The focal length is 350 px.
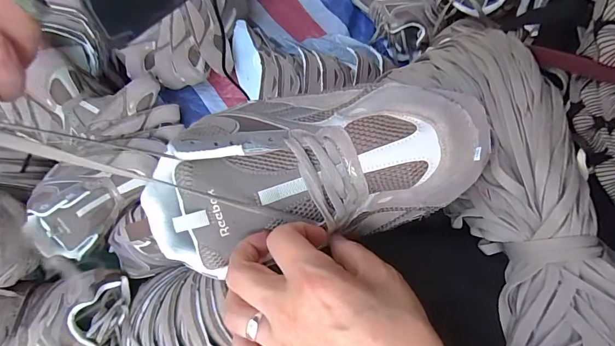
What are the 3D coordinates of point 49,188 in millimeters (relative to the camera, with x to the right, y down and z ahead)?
(-454, 27, 624)

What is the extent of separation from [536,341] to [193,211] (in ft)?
0.824

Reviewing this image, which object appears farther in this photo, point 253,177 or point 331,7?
point 331,7

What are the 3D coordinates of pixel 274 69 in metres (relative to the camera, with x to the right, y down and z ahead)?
(-0.065, -0.207, 0.711)

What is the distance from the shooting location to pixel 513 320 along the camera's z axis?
0.253 meters

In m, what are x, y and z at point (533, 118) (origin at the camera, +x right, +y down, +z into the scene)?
(0.170, -0.041, 0.267)

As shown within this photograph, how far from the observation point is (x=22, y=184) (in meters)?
0.690

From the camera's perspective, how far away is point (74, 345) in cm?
54.8

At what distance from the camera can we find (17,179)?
0.689 meters

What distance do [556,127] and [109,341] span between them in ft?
2.359

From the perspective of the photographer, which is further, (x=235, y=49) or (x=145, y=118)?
(x=235, y=49)

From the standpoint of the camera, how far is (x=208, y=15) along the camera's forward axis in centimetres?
78.6

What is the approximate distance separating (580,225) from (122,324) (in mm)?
667

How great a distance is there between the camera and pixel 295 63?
0.738 m

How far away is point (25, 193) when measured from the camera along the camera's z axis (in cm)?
67.6

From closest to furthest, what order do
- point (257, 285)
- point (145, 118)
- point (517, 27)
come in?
point (257, 285)
point (517, 27)
point (145, 118)

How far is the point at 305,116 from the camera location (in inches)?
11.10

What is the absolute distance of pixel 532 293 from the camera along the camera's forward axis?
0.799 feet

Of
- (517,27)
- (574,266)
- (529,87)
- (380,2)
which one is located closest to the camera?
(574,266)

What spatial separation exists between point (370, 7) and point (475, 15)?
0.279 m

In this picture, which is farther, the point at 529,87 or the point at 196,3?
the point at 196,3

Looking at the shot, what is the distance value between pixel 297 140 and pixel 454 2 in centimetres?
55.8

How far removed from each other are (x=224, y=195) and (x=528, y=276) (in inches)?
8.60
